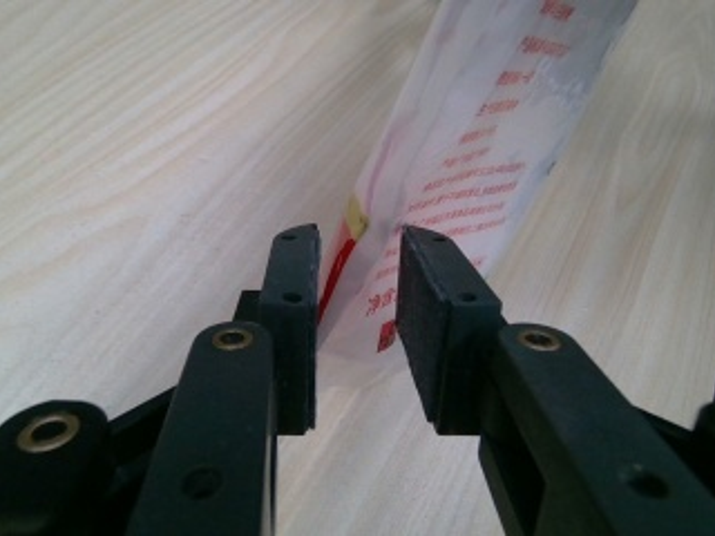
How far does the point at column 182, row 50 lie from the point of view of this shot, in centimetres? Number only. 24.5
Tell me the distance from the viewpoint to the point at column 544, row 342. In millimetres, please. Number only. 77
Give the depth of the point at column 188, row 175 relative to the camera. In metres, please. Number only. 0.209
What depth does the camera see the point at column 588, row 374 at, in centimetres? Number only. 6.9
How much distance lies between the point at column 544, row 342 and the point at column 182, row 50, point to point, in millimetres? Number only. 241
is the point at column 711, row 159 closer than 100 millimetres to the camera No.
